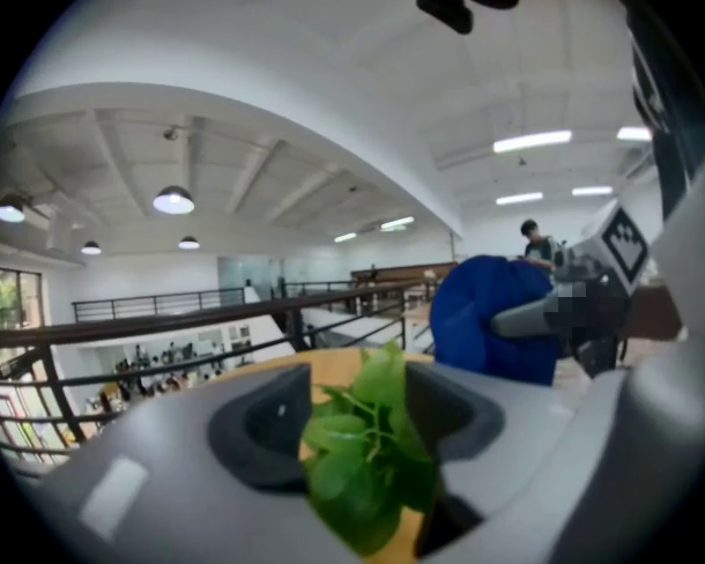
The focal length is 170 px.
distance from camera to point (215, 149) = 91.9 inches.
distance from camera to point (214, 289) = 191.2 inches.
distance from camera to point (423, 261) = 242.5 inches.
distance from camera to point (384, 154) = 64.9 inches.
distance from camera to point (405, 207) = 221.6 inches.
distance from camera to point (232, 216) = 205.5 inches.
